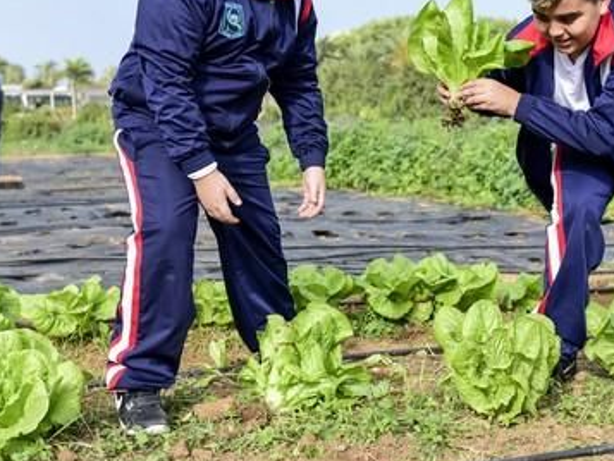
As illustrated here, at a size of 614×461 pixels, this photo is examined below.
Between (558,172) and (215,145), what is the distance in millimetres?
1163

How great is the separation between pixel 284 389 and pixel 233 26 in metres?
1.10

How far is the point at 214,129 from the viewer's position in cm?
359

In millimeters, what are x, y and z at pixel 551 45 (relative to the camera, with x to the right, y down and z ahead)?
(831, -630, 3800)

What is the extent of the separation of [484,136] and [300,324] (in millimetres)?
9176

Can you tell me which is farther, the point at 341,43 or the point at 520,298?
the point at 341,43

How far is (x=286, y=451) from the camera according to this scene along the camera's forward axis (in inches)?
123

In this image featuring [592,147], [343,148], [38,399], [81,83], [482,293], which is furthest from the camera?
[81,83]

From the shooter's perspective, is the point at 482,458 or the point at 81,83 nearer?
the point at 482,458

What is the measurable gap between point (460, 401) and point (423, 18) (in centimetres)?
123

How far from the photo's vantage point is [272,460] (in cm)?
308

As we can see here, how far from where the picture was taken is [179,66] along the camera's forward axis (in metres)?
3.29

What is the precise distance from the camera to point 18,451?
304 cm

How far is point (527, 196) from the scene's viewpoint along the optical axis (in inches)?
425

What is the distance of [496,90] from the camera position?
3.59 meters

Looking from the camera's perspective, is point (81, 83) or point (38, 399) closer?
point (38, 399)

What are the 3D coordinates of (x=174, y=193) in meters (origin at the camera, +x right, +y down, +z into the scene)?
(-0.39, -0.11, 3.37)

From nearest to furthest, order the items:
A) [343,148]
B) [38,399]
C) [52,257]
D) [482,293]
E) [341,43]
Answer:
[38,399]
[482,293]
[52,257]
[343,148]
[341,43]

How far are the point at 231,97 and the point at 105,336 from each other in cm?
147

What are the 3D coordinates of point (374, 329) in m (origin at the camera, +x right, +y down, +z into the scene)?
(0.28, 0.41, 4.62)

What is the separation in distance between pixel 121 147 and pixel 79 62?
151ft

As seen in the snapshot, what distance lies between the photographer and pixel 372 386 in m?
3.55

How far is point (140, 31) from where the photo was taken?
130 inches
